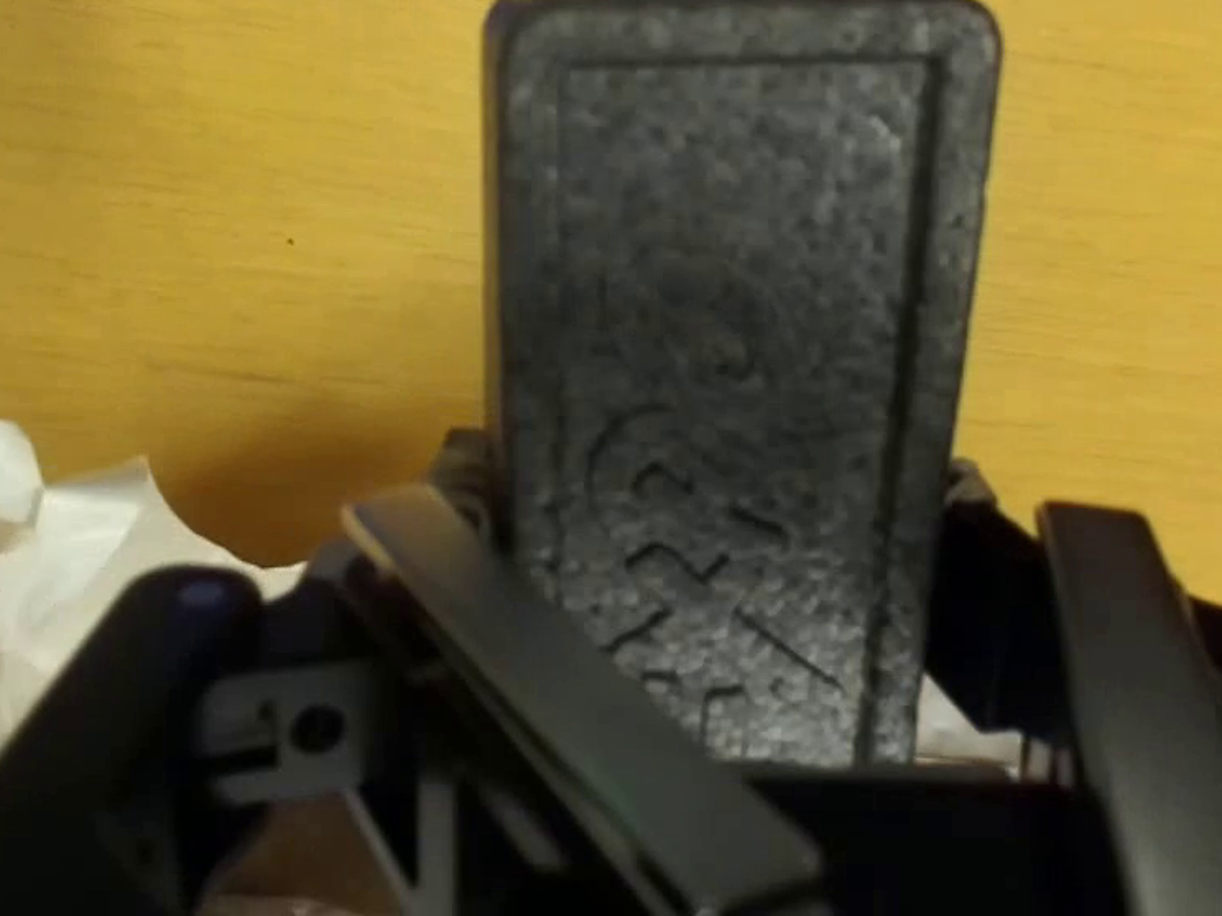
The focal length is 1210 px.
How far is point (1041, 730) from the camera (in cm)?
10.1
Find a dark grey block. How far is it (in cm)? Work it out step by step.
Location: (740, 124)
Endpoints: (490, 371), (961, 371)
Apparent span = 961 - 490 = 471 px
Physical span ≈ 5.1 cm
Depth = focal length × physical span / apparent span = 1210 × 5.1 / 471 = 13.1 cm
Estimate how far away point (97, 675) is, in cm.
10.3
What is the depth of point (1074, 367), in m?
0.42
